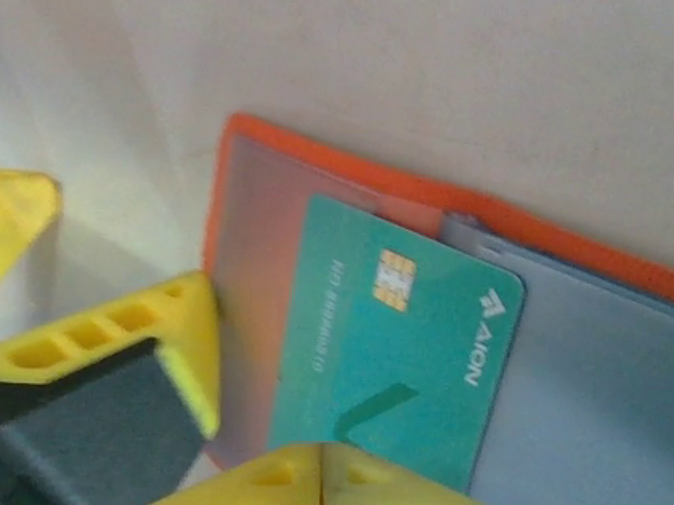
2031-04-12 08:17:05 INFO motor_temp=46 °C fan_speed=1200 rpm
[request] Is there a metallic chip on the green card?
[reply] Yes, the green card has a chip on it.
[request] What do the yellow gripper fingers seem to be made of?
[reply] They seem to be made of plastic.
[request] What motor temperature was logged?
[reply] The logged motor temperature was 46 °C.
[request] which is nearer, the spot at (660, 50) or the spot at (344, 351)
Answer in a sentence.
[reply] Of the spot at (660, 50) and the spot at (344, 351), the camera is closer to the spot at (660, 50).
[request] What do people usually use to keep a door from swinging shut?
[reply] A doorstop
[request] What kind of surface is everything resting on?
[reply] A plain, pale surface
